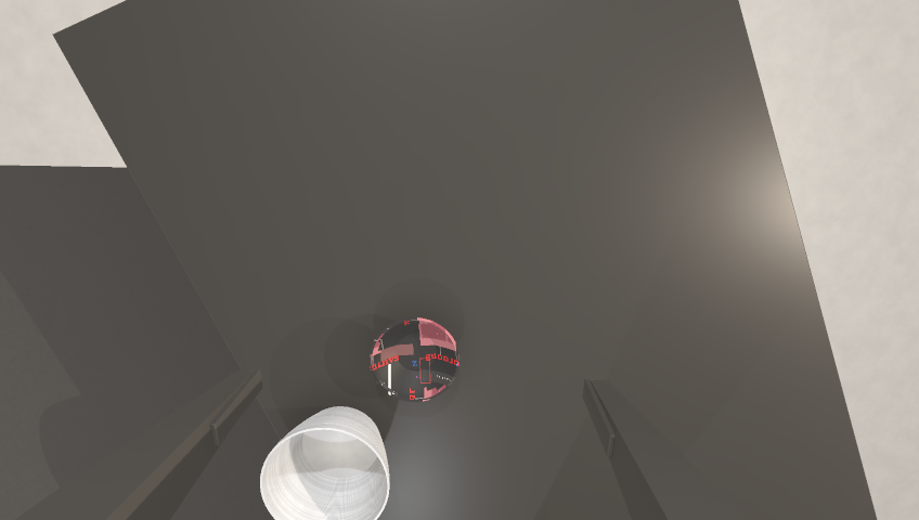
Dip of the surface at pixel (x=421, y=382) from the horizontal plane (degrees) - 42 deg
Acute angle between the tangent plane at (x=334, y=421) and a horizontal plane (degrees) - 80 deg
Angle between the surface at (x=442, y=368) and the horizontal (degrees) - 42 deg
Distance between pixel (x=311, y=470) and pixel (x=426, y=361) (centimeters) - 18.5 cm
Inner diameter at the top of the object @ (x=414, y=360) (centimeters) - 8.8 cm
